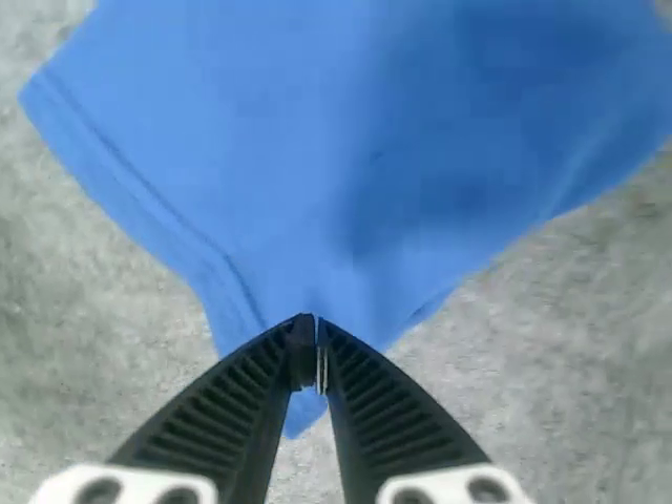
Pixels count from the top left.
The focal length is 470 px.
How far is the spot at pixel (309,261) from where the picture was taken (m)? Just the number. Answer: 0.176
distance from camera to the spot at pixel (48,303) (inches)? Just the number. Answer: 7.8
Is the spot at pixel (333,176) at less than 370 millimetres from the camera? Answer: Yep.
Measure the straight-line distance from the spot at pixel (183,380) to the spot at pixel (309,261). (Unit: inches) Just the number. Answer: 3.4
